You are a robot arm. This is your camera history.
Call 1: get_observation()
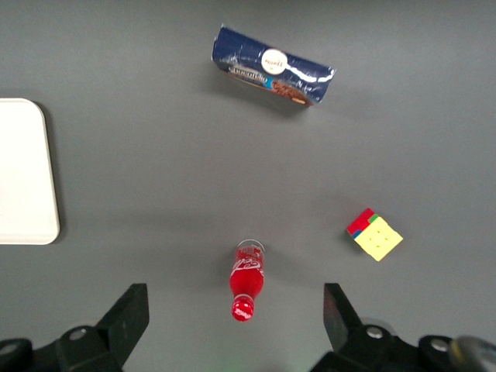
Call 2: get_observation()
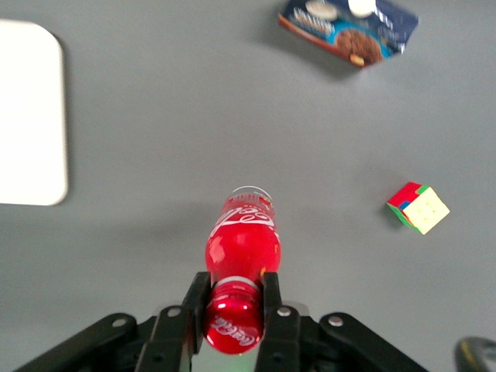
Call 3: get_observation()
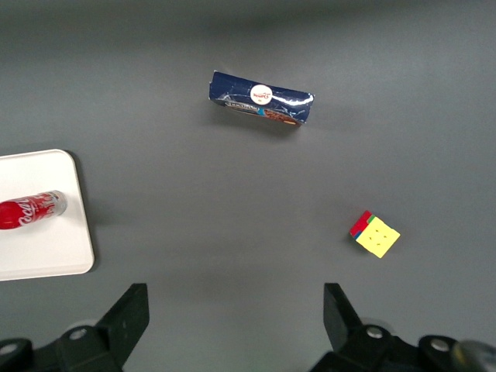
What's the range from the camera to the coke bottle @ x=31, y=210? about 0.535 m
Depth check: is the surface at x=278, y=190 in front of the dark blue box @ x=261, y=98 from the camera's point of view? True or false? false
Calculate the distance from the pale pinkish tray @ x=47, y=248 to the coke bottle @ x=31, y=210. about 0.142 m
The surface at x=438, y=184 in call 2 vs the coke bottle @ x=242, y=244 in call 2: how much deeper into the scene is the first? about 0.339 m
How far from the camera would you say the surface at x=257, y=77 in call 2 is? about 0.466 m
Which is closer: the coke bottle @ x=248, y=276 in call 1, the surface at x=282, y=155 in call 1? the coke bottle @ x=248, y=276 in call 1
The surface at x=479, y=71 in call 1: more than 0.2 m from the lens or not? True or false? true
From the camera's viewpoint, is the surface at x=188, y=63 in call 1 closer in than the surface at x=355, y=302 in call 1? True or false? true
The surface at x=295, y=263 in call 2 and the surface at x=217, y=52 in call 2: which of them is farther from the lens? the surface at x=295, y=263 in call 2
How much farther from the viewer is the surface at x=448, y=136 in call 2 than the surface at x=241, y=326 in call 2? about 0.374 m
